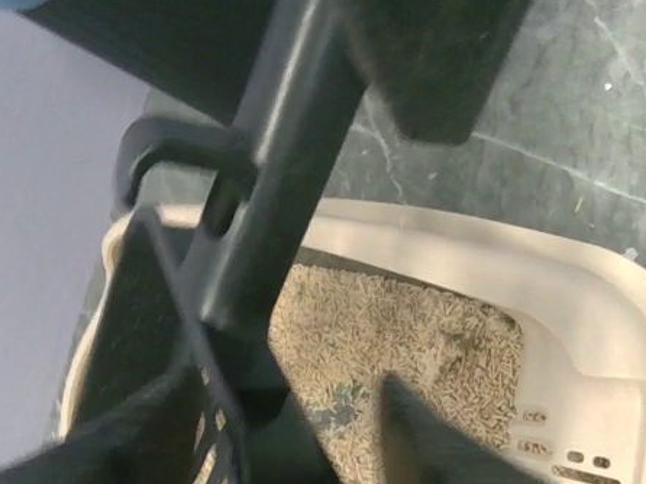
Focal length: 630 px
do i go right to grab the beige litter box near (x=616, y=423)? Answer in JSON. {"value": true}
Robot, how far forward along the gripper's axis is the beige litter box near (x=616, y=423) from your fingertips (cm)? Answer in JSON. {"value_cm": 2.7}
